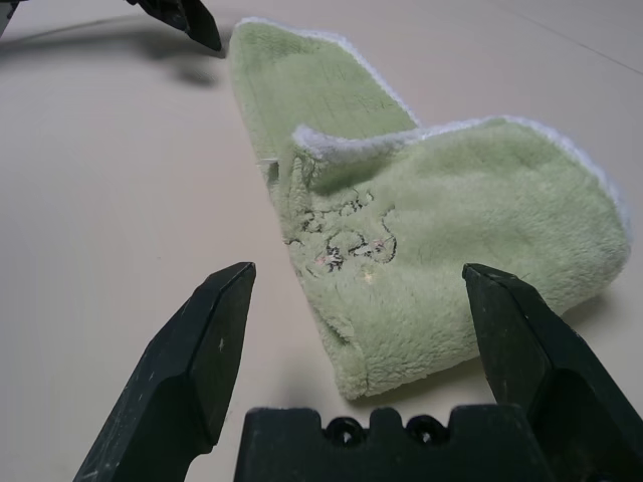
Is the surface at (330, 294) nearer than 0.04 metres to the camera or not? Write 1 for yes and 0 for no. 0
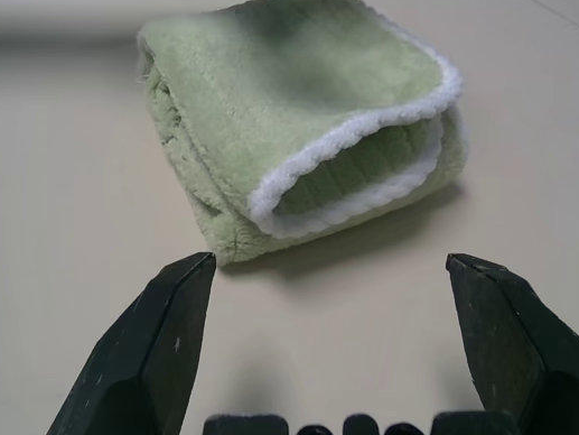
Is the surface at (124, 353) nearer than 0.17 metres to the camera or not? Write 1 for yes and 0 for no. 1
